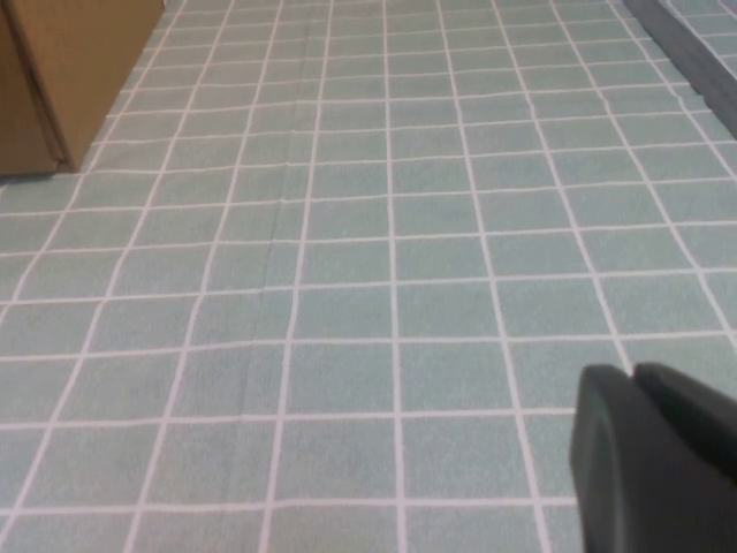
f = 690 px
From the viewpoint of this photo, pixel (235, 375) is thirty-one centimetres away.
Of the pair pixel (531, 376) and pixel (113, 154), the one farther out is pixel (113, 154).
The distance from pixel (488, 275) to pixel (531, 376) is seven centimetres.
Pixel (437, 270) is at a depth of thirty-five centimetres.
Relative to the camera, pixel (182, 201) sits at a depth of forty-two centimetres.
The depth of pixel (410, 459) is twenty-seven centimetres.
